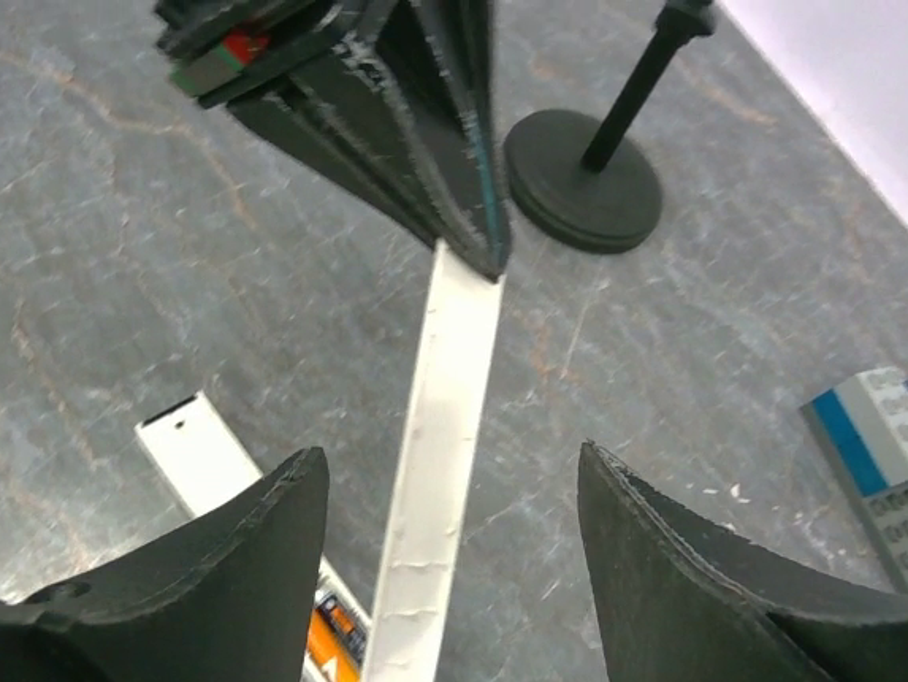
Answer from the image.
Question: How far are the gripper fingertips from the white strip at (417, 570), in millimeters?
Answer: approx. 51 millimetres

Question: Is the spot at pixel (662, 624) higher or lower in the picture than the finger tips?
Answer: lower

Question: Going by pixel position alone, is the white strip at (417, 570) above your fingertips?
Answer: no

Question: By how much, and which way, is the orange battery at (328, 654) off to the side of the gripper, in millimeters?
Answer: left by 47 millimetres

